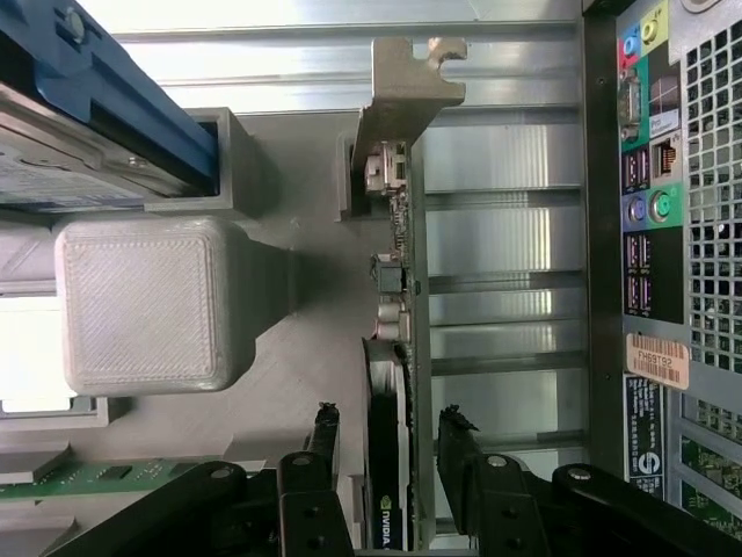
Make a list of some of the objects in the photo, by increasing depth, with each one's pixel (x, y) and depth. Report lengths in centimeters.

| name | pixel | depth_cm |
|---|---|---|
| white plastic box | [152, 305] | 7.0 |
| blue hard drive | [53, 53] | 8.0 |
| green circuit board | [725, 472] | 17.5 |
| green circuit board | [70, 478] | 19.4 |
| green circuit board | [693, 501] | 19.6 |

